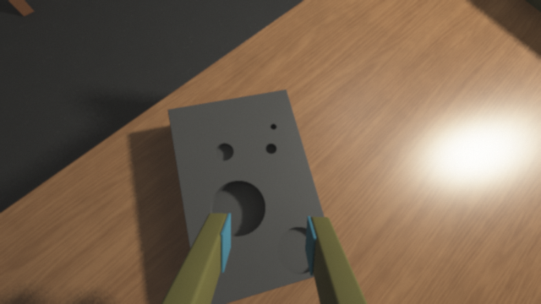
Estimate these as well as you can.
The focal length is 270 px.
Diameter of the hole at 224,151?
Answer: 1.8 cm
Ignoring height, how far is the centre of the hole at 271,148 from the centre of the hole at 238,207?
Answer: 6.7 cm
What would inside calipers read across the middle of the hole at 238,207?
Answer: 5.2 cm
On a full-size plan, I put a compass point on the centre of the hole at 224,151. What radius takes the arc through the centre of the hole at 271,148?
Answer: 4.7 cm
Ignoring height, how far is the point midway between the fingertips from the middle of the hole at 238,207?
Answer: 3.0 cm
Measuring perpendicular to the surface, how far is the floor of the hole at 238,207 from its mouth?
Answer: 1.8 cm
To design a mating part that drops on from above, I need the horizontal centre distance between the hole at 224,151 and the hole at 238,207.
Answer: 5.7 cm
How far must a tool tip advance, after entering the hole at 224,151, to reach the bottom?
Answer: 0.8 cm
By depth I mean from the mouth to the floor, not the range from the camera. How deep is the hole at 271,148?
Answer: 0.9 cm
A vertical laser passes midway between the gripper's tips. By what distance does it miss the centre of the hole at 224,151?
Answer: 8.5 cm
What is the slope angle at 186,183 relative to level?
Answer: 0 degrees
